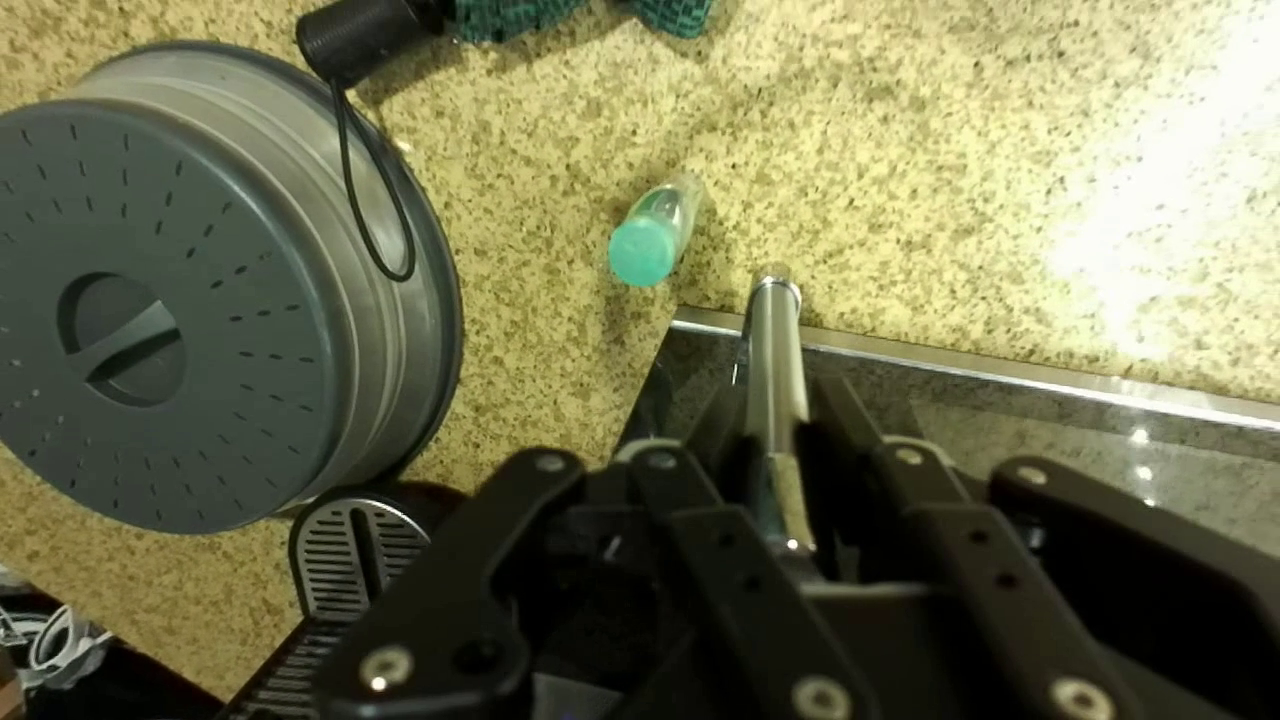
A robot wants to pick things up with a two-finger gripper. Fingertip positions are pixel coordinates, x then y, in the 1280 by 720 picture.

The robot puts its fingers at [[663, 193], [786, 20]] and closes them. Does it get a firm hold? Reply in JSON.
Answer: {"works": false, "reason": "finger_hits_object"}

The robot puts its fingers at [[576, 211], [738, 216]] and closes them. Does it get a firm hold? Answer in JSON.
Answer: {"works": true}

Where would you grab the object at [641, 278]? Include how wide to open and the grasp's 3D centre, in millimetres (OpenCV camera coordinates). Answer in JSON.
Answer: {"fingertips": [[599, 223], [714, 236]], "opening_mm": 45, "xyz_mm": [4, -51, 282]}

